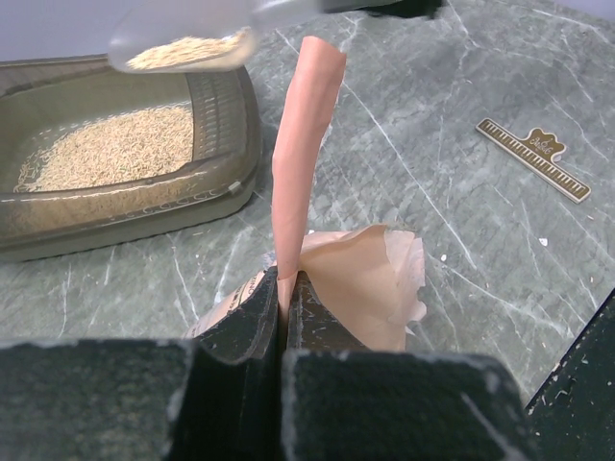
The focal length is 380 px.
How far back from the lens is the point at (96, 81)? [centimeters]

50.0 centimeters

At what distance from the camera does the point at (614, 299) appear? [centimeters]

35.3 centimeters

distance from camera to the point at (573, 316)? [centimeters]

34.8 centimeters

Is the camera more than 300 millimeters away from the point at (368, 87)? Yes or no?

yes

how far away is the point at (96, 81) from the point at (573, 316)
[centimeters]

62.1 centimeters

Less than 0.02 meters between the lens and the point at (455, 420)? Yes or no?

no

